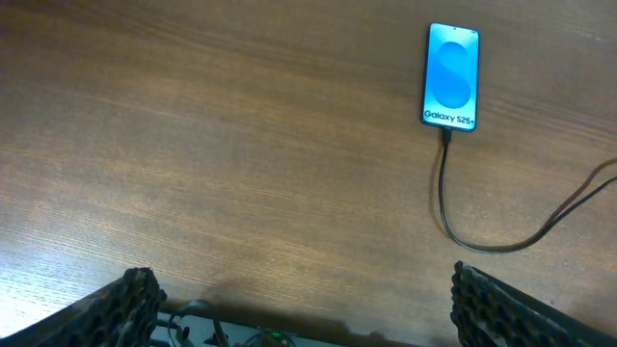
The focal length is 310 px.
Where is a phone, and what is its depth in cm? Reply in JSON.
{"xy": [453, 47], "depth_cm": 43.9}
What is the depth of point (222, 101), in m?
0.399
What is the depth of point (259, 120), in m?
0.398
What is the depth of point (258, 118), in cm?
39.9
